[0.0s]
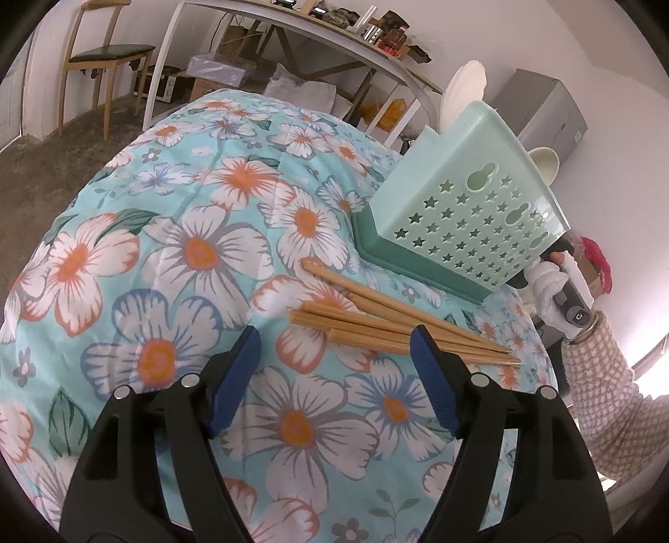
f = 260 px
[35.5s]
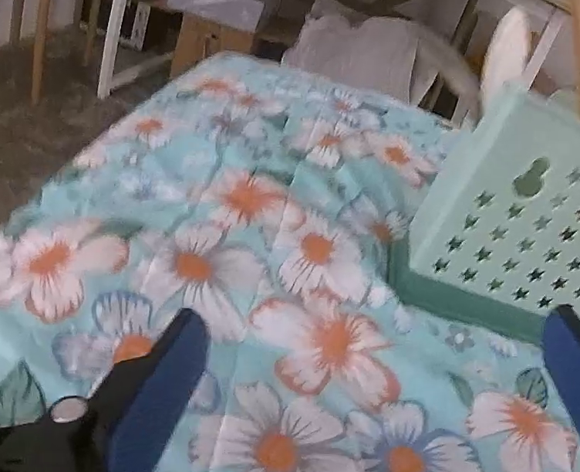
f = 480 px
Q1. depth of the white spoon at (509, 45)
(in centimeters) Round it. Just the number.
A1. 20

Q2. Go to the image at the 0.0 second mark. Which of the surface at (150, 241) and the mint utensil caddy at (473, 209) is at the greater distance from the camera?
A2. mint utensil caddy at (473, 209)

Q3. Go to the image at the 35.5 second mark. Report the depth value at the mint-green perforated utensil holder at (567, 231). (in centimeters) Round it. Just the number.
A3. 23

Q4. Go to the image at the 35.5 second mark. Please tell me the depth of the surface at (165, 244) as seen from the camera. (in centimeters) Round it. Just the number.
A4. 22

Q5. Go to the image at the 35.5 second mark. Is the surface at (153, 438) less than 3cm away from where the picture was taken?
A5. no

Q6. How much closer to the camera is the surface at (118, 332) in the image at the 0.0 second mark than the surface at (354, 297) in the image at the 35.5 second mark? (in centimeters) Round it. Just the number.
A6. 18

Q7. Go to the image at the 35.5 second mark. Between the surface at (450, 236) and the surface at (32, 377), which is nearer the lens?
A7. surface at (32, 377)

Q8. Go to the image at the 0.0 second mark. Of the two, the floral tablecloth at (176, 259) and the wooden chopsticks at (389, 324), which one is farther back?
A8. wooden chopsticks

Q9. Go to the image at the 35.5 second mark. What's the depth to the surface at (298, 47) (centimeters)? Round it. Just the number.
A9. 135

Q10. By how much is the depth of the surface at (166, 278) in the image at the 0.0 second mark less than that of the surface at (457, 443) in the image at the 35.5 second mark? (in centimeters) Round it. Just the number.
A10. 10

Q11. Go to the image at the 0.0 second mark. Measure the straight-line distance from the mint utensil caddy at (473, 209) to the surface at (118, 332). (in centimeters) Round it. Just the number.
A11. 22

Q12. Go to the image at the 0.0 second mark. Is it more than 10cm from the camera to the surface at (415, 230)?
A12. yes

